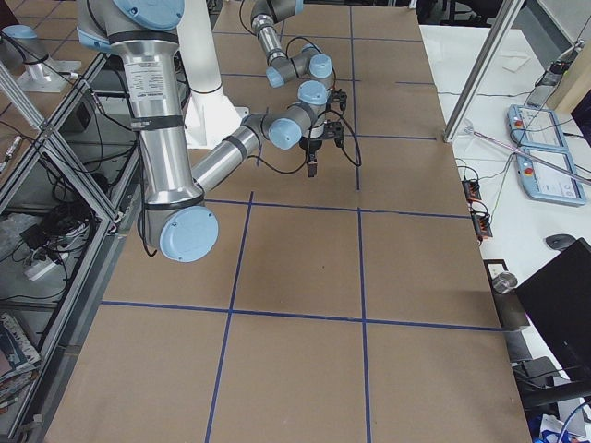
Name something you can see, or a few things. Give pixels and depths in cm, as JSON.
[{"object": "metal cup", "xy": [502, 282], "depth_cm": 108.6}, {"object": "black computer mouse", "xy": [560, 242], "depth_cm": 125.6}, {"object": "black monitor", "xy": [555, 303], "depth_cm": 86.0}, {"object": "white power strip", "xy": [37, 270], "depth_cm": 187.0}, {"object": "aluminium frame post", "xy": [508, 14], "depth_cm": 101.5}]
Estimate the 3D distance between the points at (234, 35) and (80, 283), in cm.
163.2
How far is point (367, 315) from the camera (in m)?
1.014
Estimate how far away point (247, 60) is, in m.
1.789
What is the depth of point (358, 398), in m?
0.891
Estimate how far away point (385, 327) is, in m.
0.996
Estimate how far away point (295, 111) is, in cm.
87.0
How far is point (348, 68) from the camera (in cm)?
176.2
